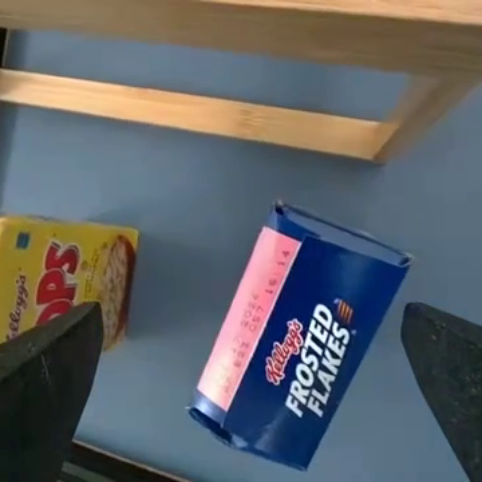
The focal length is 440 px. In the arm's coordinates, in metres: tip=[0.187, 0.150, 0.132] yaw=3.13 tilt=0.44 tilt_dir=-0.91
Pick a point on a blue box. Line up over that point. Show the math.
Blue box: at (299, 350)
Going straight down, the gripper lands at: (264, 313)
Offset right in the image ≈ 0.010 m
Offset up in the image ≈ -0.010 m
Image right, in the arm's axes = (cos(yaw), sin(yaw)) = (cos(3.13), sin(3.13)) = (-1.000, 0.012)
Image up, in the arm's axes = (-sin(yaw), cos(yaw)) = (-0.012, -1.000)
Move = offset right * image right + offset up * image up = 0.010 * (-1.000, 0.012) + (-0.010) * (-0.012, -1.000) = (-0.010, 0.010) m
New position = tip + move = (0.187, 0.150) + (-0.010, 0.010) = (0.177, 0.160) m
Distance to move = sqrt((-0.010)^2 + 0.010^2) = 0.014 m
Lined up to begin with (within 0.02 m)? 0.014 < 0.02, so yes
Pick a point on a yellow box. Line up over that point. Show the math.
Yellow box: at (12, 289)
Going straight down, the gripper lands at: (264, 313)
Offset right in the image ≈ -0.097 m
Offset up in the image ≈ 0.002 m
Image right, in the arm's axes = (cos(yaw), sin(yaw)) = (cos(3.13), sin(3.13)) = (-1.000, 0.012)
Image up, in the arm's axes = (-sin(yaw), cos(yaw)) = (-0.012, -1.000)
Move = offset right * image right + offset up * image up = -0.097 * (-1.000, 0.012) + 0.002 * (-0.012, -1.000) = (0.097, -0.003) m
New position = tip + move = (0.187, 0.150) + (0.097, -0.003) = (0.284, 0.147) m
Distance to move = sqrt(0.097^2 + (-0.003)^2) = 0.097 m
Lined up to begin with (within 0.02 m)? 0.097 >= 0.02, so no
